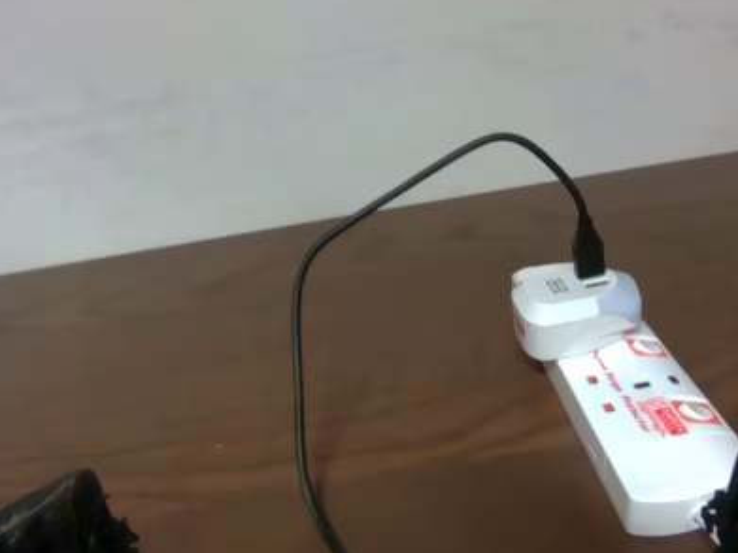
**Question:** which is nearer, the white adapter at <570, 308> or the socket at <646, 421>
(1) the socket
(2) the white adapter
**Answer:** 1

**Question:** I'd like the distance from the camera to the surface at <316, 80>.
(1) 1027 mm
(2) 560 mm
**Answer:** 2

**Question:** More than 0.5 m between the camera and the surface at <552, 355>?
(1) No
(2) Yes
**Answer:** 1

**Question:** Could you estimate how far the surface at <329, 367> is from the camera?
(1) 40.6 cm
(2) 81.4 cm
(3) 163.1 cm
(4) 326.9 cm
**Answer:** 1

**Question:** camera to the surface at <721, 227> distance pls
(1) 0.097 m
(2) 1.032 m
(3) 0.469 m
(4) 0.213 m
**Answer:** 3

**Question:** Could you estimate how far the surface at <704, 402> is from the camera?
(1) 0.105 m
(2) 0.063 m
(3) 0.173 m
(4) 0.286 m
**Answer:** 4

